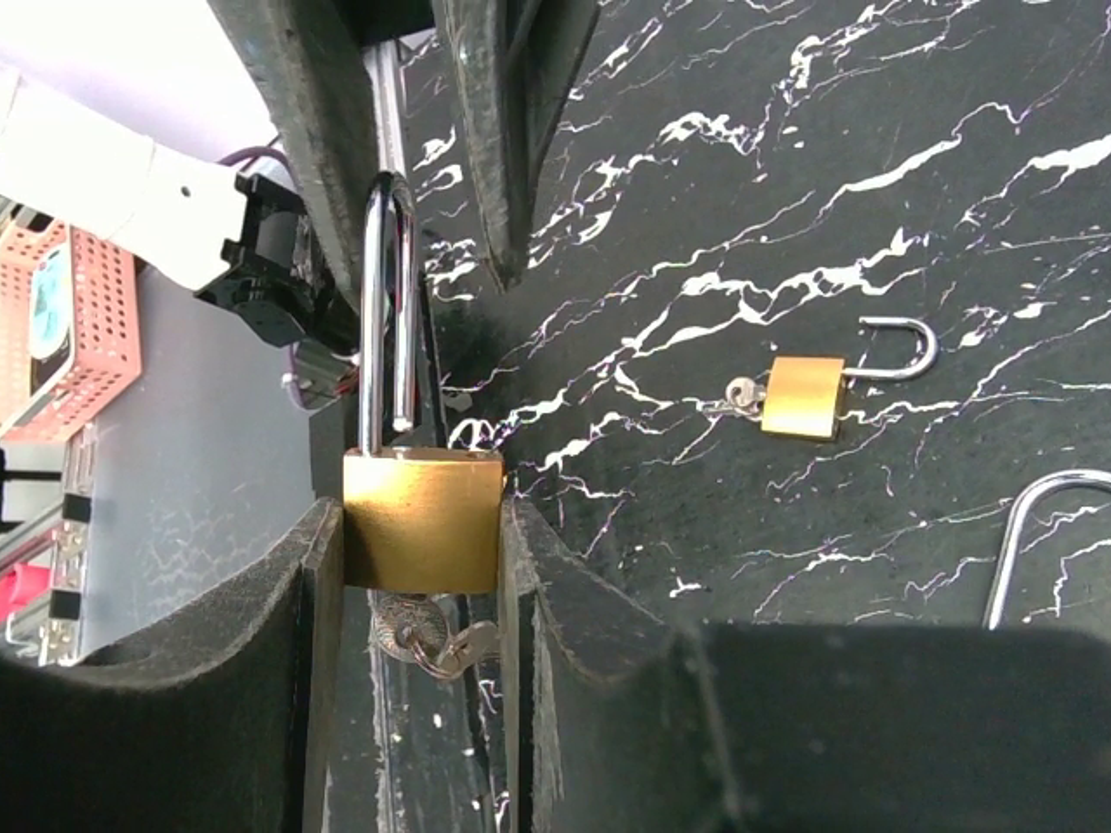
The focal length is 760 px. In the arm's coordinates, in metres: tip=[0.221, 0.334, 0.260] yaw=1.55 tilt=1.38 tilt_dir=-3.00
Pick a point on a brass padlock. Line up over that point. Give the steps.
Brass padlock: at (424, 493)
Spot straight below the gripper: (425, 513)
Offset right in the picture: about 0.008 m
Offset up in the picture: about 0.000 m
Picture right, in the arm's axes = (cos(yaw), sin(yaw)) = (cos(1.55), sin(1.55)) = (0.021, 1.000)
Picture up, in the arm's axes = (-sin(yaw), cos(yaw)) = (-1.000, 0.021)
Move = offset right * picture right + offset up * picture up = 0.008 * (0.021, 1.000) + 0.000 * (-1.000, 0.021) = (0.000, 0.008) m
New position = tip + move = (0.221, 0.334) + (0.000, 0.008) = (0.221, 0.342) m
Distance to move = sqrt(0.000^2 + 0.008^2) = 0.008 m
Already lined up (within 0.02 m)? 0.008 < 0.02, so yes
